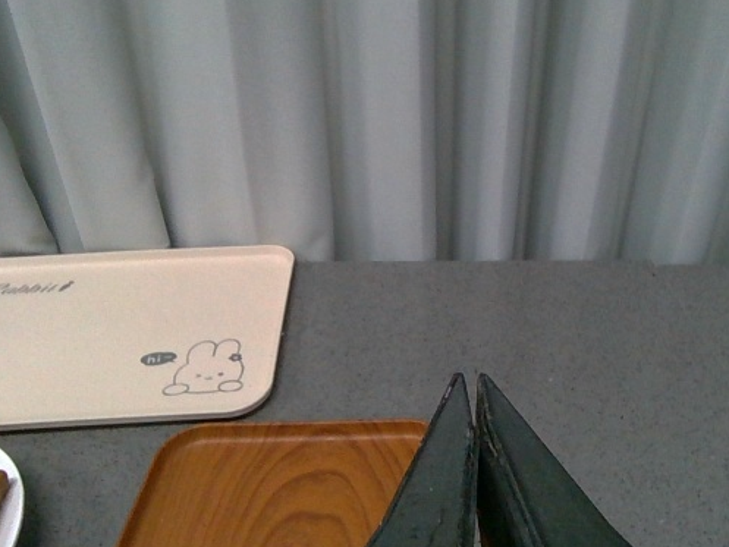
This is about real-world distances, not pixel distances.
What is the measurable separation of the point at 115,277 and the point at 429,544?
0.685 meters

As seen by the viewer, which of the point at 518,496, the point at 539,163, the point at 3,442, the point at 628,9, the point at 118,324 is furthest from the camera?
the point at 539,163

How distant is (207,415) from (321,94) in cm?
33.5

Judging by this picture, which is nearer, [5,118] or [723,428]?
[723,428]

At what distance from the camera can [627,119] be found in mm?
604

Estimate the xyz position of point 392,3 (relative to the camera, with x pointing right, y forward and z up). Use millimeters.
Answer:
(27, 544, 256)

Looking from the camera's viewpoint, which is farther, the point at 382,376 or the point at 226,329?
the point at 226,329

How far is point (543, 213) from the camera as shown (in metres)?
0.682

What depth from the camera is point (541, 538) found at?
6.4 cm

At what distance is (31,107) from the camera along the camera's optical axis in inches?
24.45

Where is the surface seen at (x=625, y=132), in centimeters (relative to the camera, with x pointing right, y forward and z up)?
(28.5, 61.3, 15.4)

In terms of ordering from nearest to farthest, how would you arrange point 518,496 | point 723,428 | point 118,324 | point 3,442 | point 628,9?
1. point 518,496
2. point 723,428
3. point 3,442
4. point 628,9
5. point 118,324

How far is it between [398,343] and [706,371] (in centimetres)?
28.1

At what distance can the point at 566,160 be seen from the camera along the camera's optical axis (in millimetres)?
634

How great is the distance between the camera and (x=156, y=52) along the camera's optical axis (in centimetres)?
58.7

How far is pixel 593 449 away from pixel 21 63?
2.098 feet

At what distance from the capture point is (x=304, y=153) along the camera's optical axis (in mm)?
635

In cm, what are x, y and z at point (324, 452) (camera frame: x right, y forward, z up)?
(-2.9, 44.8, -13.5)

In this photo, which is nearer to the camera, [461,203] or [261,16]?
[261,16]

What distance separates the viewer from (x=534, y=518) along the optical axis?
0.067m

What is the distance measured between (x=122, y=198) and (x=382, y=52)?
0.329 metres

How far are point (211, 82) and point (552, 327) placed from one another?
0.419 meters

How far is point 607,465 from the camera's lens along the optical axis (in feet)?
1.395
